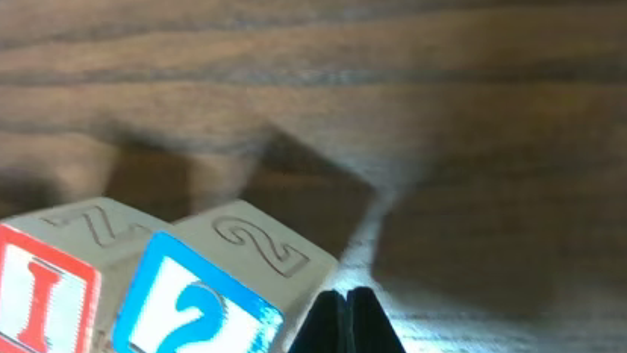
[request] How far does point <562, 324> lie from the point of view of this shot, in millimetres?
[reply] Seen from the camera, point <562, 324> lies at a depth of 98mm.
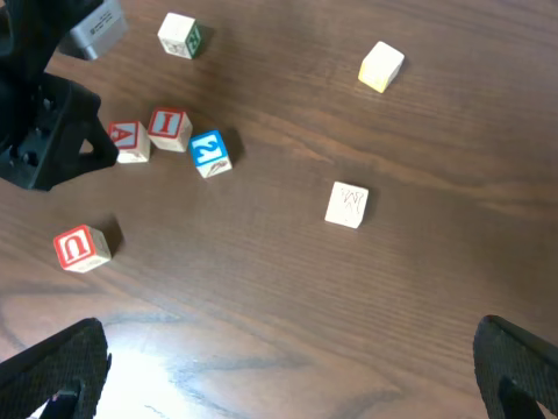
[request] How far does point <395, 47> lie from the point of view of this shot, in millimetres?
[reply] Seen from the camera, point <395, 47> lies at a depth of 398mm.
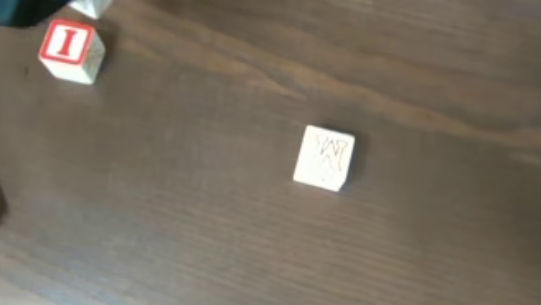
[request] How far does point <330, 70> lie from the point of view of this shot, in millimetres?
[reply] Seen from the camera, point <330, 70> lies at a depth of 377mm.
